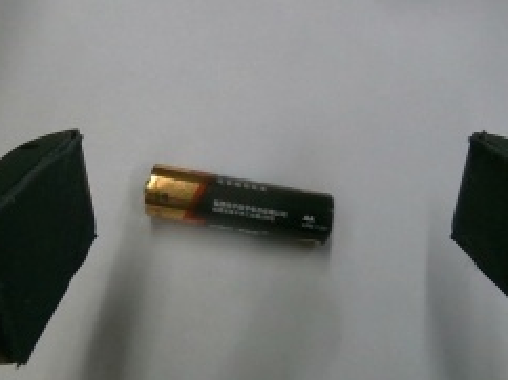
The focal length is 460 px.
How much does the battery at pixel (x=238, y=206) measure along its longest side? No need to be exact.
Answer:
Approximately 5cm
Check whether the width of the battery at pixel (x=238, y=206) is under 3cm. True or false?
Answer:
True
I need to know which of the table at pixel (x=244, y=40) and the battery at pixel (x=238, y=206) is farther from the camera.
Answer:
The table
